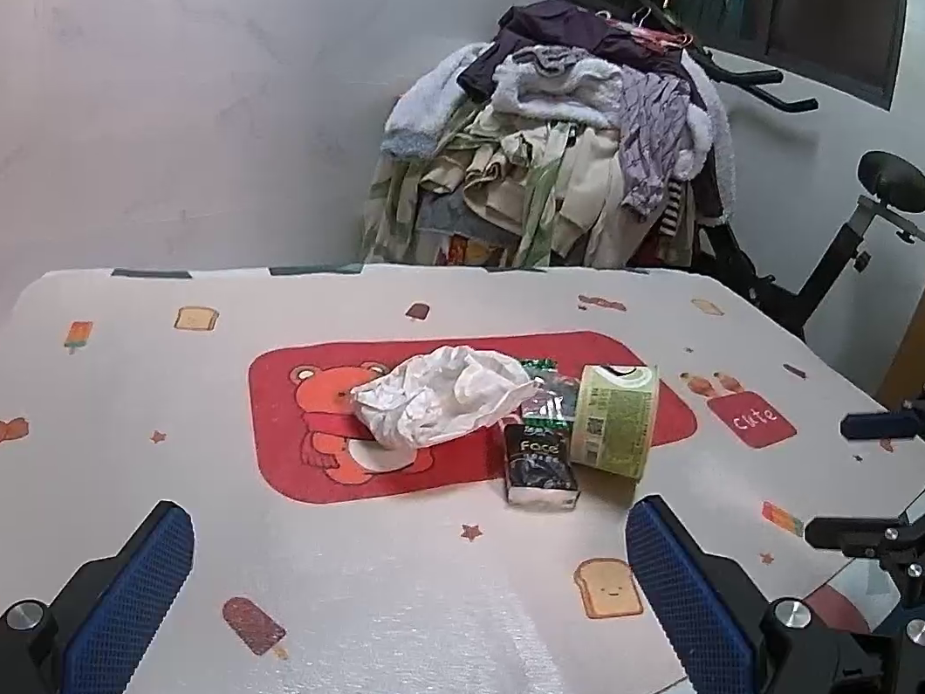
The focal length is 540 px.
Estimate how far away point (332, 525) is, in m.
0.30
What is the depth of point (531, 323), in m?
0.56
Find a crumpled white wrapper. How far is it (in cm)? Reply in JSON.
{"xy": [441, 399], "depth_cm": 35.1}
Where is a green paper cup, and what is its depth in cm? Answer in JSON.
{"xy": [613, 416], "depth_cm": 32.8}
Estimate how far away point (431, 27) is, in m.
1.14
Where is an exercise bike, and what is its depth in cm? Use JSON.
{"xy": [838, 257], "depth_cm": 95.3}
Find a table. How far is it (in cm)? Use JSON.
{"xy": [323, 685], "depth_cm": 21.8}
